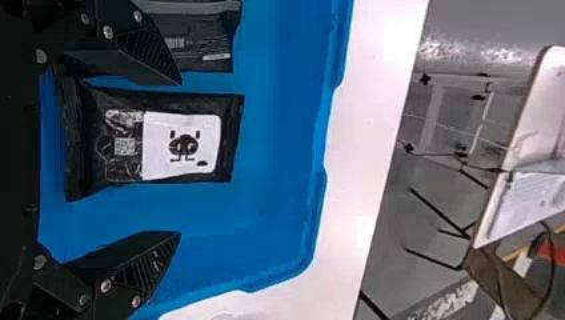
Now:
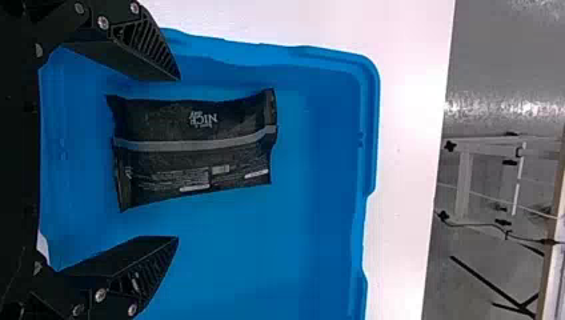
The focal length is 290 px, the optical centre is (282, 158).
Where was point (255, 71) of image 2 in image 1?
out of view
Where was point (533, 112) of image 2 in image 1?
[509, 55]
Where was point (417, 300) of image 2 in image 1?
[373, 208]
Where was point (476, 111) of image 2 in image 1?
[455, 49]
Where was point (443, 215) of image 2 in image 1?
[408, 147]
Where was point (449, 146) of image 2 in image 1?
[425, 79]
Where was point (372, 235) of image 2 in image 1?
[337, 142]
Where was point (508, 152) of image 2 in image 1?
[478, 87]
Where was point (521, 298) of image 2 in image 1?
[462, 223]
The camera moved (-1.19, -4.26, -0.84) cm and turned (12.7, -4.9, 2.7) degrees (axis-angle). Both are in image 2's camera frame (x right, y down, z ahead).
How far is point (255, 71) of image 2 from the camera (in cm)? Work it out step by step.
Match in image 1: out of view, so can't triangulate
Depth ≈ 21.9 cm
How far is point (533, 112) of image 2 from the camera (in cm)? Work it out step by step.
Match in image 1: (509, 55)
Lens distortion: small
With the camera's turn undone = (509, 55) rotated by (-12.7, 4.9, -2.7) degrees = (533, 107)
Disparity in y = 107 − 112 = -5 px, too small to triangulate
Depth ≈ 192.9 cm
